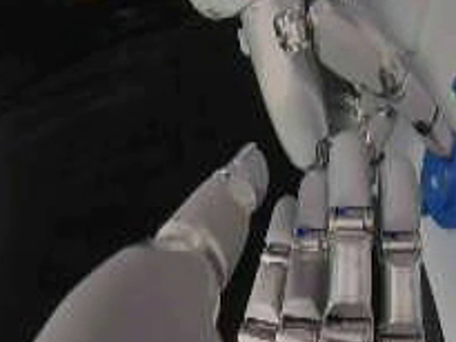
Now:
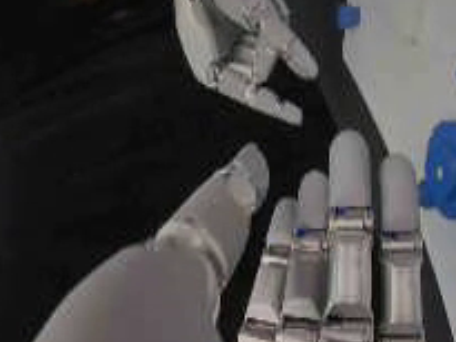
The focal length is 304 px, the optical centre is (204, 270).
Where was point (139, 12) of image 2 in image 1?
[139, 11]
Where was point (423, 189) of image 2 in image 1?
[419, 197]
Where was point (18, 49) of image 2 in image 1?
[20, 47]
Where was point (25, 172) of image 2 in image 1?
[25, 169]
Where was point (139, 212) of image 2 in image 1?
[138, 211]
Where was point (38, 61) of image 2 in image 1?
[40, 58]
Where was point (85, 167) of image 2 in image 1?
[85, 166]
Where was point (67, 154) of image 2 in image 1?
[68, 152]
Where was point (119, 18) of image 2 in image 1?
[120, 17]
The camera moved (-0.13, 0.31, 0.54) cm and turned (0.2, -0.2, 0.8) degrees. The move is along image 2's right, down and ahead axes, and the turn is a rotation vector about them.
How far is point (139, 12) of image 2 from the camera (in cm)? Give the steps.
Match in image 1: (139, 11)
Lens distortion: too large to triangulate
Depth by eye ≈ 105.6 cm
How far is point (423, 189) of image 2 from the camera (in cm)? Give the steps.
Match in image 1: (419, 197)
Lens distortion: too large to triangulate
Depth by eye ≈ 20.0 cm
